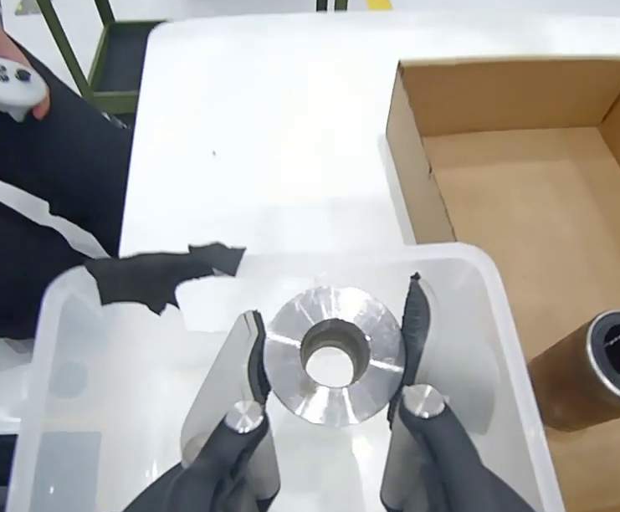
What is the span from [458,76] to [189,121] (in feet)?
0.750

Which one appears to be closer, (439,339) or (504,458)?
(439,339)

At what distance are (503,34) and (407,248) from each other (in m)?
0.390

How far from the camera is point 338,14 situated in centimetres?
46.4

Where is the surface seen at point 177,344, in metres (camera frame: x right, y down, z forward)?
(-0.081, 0.053, 0.246)

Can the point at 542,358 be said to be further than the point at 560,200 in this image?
No

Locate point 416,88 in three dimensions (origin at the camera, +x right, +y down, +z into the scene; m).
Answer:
(0.080, -0.128, 0.317)

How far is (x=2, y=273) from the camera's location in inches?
18.88

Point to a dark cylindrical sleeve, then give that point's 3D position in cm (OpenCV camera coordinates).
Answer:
(604, 368), at (13.8, 5.2, 16.8)

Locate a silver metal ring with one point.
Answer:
[333,365]

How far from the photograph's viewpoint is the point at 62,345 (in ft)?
0.557

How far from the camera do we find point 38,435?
0.479 ft

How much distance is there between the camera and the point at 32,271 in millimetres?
496

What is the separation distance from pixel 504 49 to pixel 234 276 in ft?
1.354

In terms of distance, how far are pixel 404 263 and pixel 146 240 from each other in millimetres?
208

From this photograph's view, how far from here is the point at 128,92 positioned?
113.0 centimetres

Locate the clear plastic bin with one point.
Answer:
(529, 407)

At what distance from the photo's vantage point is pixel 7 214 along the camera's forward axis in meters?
0.510

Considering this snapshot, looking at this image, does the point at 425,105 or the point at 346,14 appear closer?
the point at 425,105

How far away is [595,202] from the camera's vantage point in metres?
0.312
